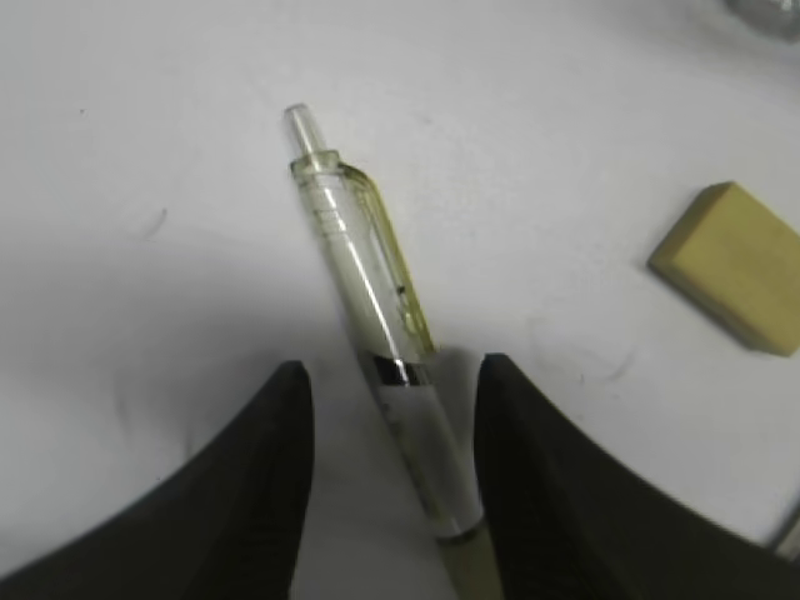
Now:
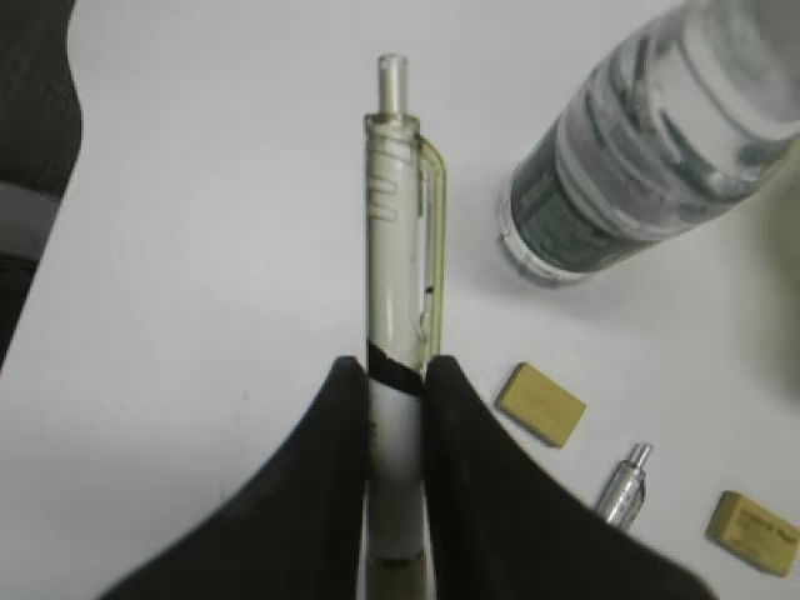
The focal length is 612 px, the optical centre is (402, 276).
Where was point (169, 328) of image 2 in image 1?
[3, 79]
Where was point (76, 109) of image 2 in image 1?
out of view
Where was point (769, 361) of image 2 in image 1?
out of view
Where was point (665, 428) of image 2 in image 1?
out of view
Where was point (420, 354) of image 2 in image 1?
moved
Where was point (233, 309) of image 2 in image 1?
[126, 48]
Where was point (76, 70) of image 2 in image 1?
out of view
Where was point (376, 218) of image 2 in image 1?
moved
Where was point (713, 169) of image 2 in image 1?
out of view
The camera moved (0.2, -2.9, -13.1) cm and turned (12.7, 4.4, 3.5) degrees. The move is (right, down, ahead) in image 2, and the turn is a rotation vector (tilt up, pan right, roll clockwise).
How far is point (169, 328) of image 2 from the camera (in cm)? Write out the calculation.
Match in image 1: (3, 79)
Lens distortion: small
Without the rotation = (3, 79) rotated by (-12.7, -4.4, -3.5) degrees = (-56, 240)
Shift in x = -56 - 169 = -225 px
Pixels from centre = -56 - 402 = -458 px
Depth = (focal length × move right - pixels from centre × move ahead) / shift = (612 × 0.2 - (-458) × (-13.1)) / (-225) = (122.4 - 5999.8) / (-225) = -5877.4 / (-225) = 26.1 cm
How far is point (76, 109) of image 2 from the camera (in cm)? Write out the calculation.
Match in image 1: out of view, so can't triangulate
Depth by eye ≈ 27.7 cm
